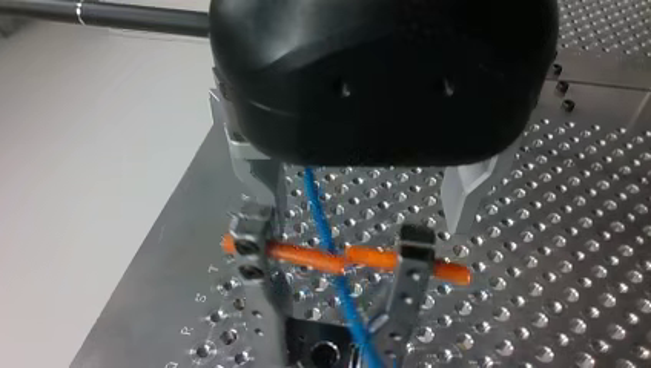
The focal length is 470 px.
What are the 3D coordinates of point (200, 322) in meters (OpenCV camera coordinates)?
(-0.070, 0.067, 0.250)

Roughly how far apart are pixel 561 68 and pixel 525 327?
0.291 metres

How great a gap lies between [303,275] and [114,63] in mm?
1710

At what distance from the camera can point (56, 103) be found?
4.946 ft

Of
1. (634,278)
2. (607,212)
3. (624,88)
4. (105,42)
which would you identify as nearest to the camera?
(634,278)

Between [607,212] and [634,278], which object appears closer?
[634,278]

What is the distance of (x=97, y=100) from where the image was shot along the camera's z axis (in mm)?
1519

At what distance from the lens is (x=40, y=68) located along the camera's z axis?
1.658 metres

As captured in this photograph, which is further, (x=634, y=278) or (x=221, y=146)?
(x=221, y=146)

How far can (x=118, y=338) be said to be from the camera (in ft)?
0.798

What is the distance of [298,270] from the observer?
0.884 ft

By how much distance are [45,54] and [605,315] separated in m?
1.991

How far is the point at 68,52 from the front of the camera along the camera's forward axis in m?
1.734

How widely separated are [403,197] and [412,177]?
0.067 ft

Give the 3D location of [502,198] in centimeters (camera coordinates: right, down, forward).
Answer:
(11.8, 0.0, 32.0)

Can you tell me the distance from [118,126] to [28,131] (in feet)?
0.882

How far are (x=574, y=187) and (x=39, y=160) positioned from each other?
1.402m

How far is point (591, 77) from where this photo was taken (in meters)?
0.436

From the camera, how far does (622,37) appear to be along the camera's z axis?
1.618 feet

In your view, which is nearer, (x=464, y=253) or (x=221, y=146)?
(x=464, y=253)

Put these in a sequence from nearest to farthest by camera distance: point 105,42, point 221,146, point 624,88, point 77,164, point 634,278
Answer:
point 634,278 → point 221,146 → point 624,88 → point 77,164 → point 105,42

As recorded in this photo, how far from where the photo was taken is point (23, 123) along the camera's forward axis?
1.434 m

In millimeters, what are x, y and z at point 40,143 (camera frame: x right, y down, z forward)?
(-847, -161, 1367)
